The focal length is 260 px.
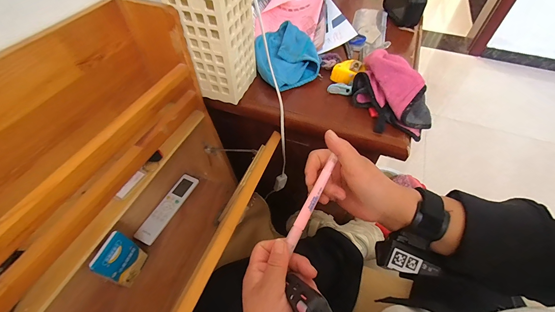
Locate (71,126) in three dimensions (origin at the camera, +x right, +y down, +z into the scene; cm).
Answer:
(-31.7, -4.5, 40.3)

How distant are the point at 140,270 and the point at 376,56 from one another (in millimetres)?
639

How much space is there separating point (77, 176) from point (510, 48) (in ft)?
8.005

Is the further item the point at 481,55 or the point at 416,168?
the point at 481,55

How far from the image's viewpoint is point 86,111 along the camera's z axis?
0.418 metres

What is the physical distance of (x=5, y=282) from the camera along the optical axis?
27.2 centimetres

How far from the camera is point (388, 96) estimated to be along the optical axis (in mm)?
457

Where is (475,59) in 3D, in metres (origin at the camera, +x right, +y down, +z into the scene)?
(1.407, -0.689, 1.862)

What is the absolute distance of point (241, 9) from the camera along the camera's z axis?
41.3 centimetres

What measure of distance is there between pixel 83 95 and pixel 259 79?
0.304m

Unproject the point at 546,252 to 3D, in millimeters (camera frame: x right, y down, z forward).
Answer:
(261, 94, 254)

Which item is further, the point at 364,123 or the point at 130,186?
the point at 364,123

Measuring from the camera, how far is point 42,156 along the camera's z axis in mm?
371

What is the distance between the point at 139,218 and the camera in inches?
23.83

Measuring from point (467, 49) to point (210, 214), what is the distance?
2.158 meters

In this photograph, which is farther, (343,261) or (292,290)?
(343,261)

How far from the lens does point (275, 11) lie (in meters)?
0.686

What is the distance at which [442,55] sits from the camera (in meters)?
1.892

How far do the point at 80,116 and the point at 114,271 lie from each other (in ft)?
0.942

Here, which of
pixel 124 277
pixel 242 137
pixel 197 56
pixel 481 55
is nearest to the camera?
pixel 197 56

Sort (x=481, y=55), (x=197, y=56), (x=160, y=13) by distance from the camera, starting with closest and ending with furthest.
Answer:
(x=160, y=13) → (x=197, y=56) → (x=481, y=55)

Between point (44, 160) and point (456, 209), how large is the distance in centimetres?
54.2

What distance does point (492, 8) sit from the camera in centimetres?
165.5
